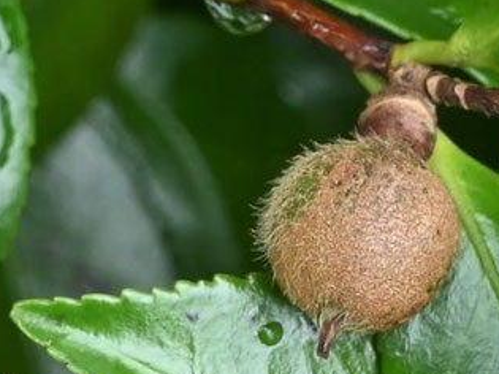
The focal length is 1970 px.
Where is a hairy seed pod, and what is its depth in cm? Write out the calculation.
Position in the image: (360, 235)
Endpoints: (323, 355), (388, 137)
Apparent span = √((388 − 323)² + (355 − 137)²) = 227 px
True span ≈ 2.2 cm
Depth = focal length × true span ÷ apparent span = 1970 × 2.2 ÷ 227 = 19.1 cm
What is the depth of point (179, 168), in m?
0.28
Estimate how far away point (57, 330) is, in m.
0.19
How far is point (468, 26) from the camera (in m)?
0.20
